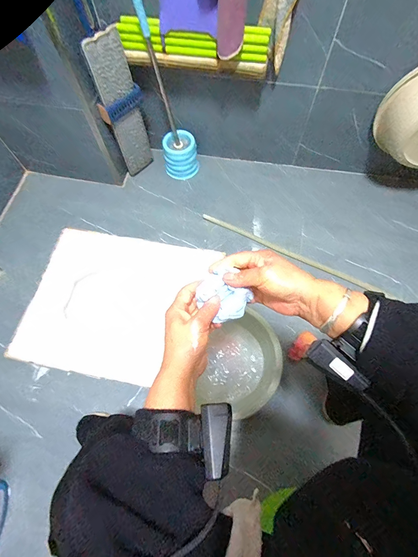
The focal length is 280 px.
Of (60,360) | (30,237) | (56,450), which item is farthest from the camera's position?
(30,237)

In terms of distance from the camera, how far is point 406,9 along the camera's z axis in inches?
23.44

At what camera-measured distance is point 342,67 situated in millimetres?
708

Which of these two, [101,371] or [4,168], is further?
[4,168]

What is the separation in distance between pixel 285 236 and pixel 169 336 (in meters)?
0.67

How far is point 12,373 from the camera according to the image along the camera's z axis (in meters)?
0.76

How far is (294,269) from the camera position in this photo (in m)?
0.35

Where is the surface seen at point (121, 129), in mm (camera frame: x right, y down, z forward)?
(-264, -452, 848)

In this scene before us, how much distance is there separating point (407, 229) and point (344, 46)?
1.859 feet

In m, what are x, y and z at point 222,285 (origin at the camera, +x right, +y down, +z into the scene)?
(0.019, 0.010, 0.378)

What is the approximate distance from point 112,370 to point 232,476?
1.321 feet

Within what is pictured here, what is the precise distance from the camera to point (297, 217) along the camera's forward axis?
0.94 meters

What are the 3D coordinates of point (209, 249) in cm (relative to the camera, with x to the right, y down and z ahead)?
(0.3, -9.2, 89.9)

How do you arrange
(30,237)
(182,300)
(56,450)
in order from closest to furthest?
(182,300) < (56,450) < (30,237)

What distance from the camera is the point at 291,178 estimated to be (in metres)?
0.98

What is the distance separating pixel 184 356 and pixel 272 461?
537 mm

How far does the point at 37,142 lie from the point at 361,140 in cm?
103.9

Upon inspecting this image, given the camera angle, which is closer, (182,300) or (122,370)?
(182,300)

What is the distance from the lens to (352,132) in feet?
2.81

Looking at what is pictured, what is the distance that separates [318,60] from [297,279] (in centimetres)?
68.5

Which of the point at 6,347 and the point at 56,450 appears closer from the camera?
the point at 56,450

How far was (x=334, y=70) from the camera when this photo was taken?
71.8cm

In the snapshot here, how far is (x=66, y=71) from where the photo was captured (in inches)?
26.77
